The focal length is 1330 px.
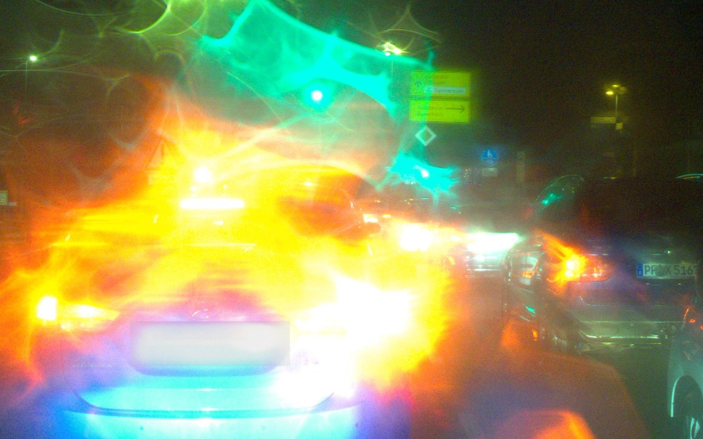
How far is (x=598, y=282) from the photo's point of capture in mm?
10665

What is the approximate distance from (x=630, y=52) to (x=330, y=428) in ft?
145

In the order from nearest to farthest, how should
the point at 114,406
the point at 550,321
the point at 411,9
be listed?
1. the point at 114,406
2. the point at 550,321
3. the point at 411,9

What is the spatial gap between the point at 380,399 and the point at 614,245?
550 cm

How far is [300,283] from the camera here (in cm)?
548

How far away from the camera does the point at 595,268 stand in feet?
34.9

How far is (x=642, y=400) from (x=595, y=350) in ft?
1.80

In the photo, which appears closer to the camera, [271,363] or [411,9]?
[271,363]

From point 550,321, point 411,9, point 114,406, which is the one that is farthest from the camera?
point 411,9

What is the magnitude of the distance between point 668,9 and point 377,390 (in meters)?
44.1

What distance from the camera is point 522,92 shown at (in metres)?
45.6

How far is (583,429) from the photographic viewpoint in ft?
31.0

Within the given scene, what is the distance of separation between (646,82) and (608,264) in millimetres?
37396

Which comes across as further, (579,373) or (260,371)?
(579,373)

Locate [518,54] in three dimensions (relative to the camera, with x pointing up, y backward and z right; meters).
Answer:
(6.07, -49.28, 6.18)

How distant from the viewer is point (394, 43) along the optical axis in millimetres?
49514

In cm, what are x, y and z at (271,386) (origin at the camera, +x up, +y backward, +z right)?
(-68, -545, -33)

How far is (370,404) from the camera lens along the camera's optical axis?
18.0 feet

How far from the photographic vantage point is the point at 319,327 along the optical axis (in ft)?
18.2

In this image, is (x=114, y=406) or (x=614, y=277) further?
(x=614, y=277)

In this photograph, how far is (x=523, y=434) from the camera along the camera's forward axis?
862 cm

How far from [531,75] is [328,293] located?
40873 mm

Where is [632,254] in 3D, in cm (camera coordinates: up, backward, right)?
(-28, -1063, 224)
